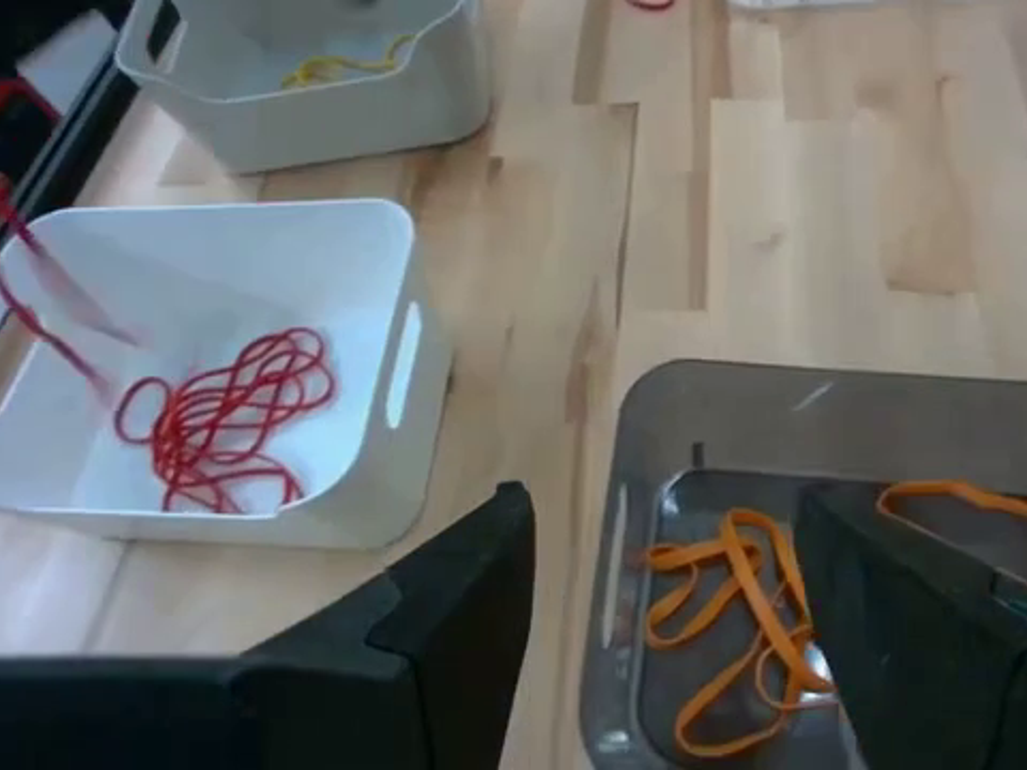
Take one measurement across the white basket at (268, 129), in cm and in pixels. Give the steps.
Physical size ≈ 18.8 cm
Edges: (140, 86), (488, 86)
Size in the image = 488 − 140 = 348 px
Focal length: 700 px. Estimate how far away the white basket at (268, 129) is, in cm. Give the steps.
Distance from the camera = focal length × physical size ÷ size in the image = 700 × 18.8 ÷ 348 = 37.8 cm
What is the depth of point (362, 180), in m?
0.42
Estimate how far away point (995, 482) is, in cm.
28.2
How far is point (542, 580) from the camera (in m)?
0.29
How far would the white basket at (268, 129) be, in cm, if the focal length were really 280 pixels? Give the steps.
Distance from the camera = focal length × physical size ÷ size in the image = 280 × 18.8 ÷ 348 = 15.1 cm
